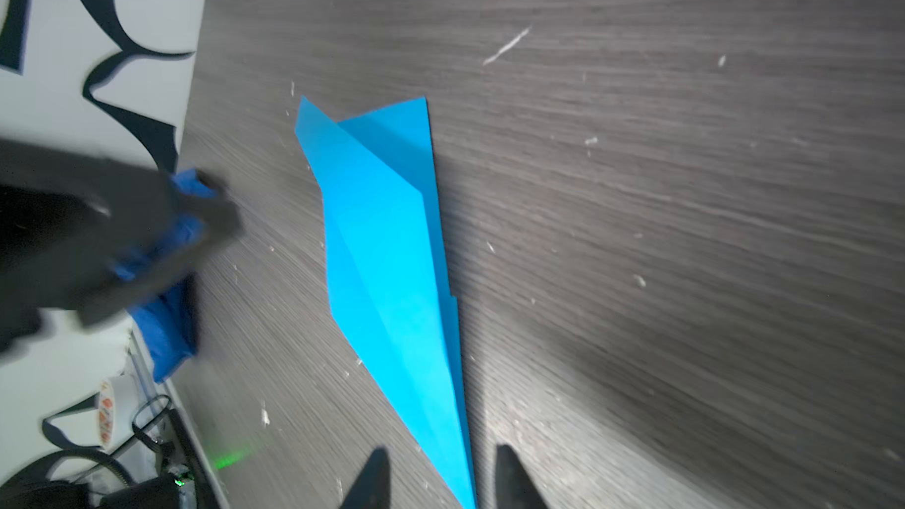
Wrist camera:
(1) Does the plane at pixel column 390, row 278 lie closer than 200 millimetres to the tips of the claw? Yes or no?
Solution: Yes
